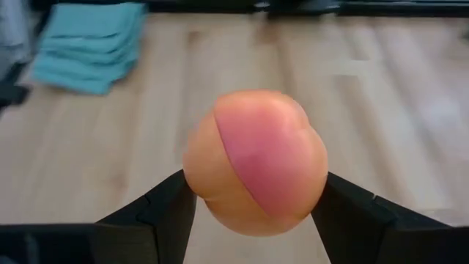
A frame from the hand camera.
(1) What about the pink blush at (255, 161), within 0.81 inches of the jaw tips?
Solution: No.
